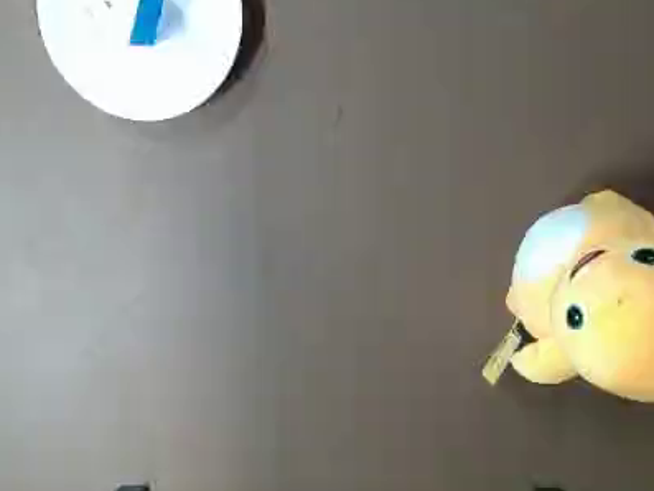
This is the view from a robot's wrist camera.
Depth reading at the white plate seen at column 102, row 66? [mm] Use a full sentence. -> Measured from the camera, the white plate seen at column 102, row 66 is 605 mm away.
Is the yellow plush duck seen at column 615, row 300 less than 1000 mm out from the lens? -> yes
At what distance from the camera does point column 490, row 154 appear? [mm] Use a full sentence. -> Point column 490, row 154 has a depth from the camera of 582 mm.
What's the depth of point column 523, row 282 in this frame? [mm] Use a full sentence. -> Measured from the camera, point column 523, row 282 is 528 mm away.
